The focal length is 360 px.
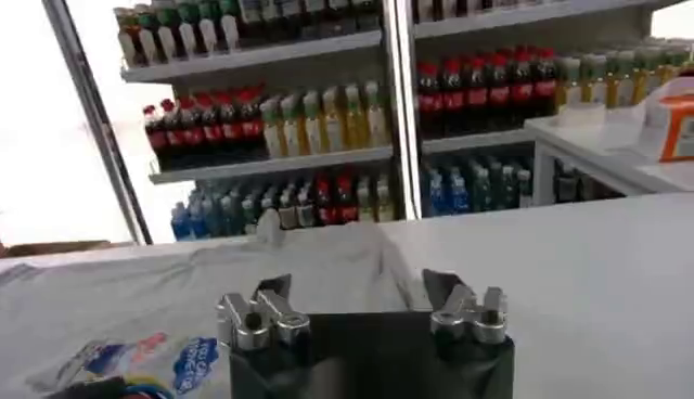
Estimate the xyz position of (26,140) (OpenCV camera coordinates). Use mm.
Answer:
(-1840, -374, 2015)

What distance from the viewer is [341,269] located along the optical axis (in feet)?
1.319

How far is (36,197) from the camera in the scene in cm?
215.1

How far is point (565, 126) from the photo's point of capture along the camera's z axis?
86.0 centimetres

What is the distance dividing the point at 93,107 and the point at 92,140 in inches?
7.60

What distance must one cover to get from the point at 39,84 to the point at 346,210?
73.27 inches

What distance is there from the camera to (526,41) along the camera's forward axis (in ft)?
4.412

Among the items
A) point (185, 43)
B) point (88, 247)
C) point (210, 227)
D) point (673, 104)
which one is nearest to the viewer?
point (673, 104)

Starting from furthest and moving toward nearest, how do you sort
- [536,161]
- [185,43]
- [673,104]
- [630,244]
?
[185,43] → [536,161] → [673,104] → [630,244]

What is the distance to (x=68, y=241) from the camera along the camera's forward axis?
2232mm

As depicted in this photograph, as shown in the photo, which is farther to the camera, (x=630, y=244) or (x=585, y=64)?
(x=585, y=64)

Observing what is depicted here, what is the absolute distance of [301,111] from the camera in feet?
4.084

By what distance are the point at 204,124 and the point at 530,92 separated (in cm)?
109.3

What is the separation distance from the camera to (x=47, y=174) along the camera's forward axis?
6.839 feet

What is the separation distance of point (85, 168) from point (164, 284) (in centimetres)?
210.7

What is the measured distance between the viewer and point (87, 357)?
1.053ft

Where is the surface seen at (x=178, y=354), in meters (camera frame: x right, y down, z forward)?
(-0.150, 0.128, 0.309)

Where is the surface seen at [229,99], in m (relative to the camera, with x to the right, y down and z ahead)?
(-0.434, -0.382, 1.277)

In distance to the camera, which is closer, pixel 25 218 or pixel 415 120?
pixel 415 120

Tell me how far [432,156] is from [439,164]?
1.67 inches

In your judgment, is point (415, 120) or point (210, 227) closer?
point (415, 120)

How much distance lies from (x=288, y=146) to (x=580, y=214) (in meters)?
0.975

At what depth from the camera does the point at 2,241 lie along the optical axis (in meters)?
2.276
